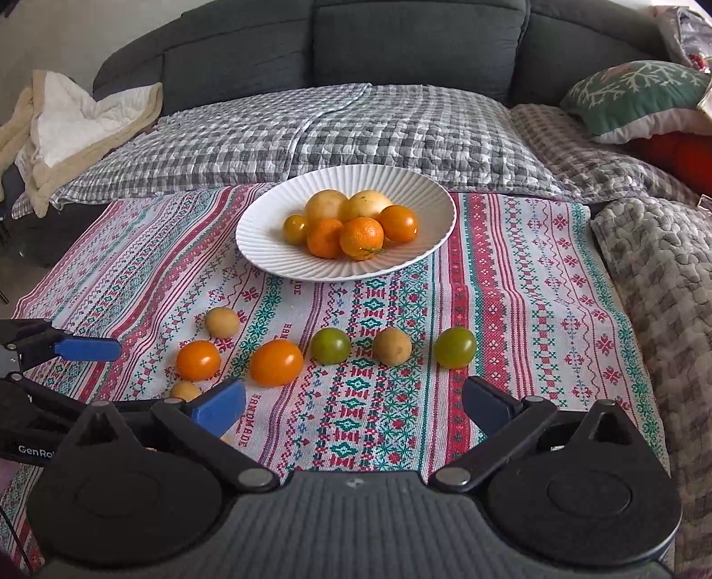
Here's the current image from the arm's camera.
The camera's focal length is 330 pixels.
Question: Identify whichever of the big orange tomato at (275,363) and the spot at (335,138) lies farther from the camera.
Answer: spot at (335,138)

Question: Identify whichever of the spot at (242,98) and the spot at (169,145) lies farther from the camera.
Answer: spot at (242,98)

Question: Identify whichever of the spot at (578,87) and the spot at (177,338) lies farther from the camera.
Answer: spot at (578,87)

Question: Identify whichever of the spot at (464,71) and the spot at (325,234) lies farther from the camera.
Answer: spot at (464,71)

